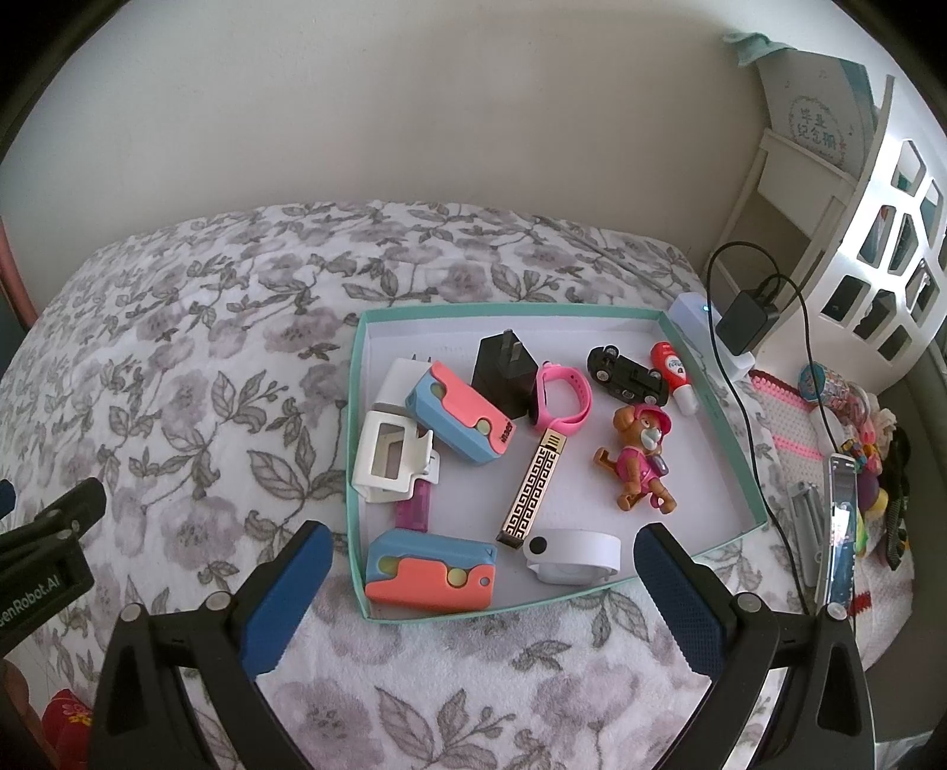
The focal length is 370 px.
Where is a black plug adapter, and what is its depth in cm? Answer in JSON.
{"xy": [506, 370], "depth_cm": 22.6}
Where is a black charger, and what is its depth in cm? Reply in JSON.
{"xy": [747, 323], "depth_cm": 28.1}
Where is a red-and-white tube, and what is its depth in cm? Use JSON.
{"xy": [672, 376], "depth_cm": 29.0}
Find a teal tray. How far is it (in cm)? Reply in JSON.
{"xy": [354, 415], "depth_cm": 23.0}
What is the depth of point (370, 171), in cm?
44.9
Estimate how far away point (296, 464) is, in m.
0.230
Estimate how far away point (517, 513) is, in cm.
20.6
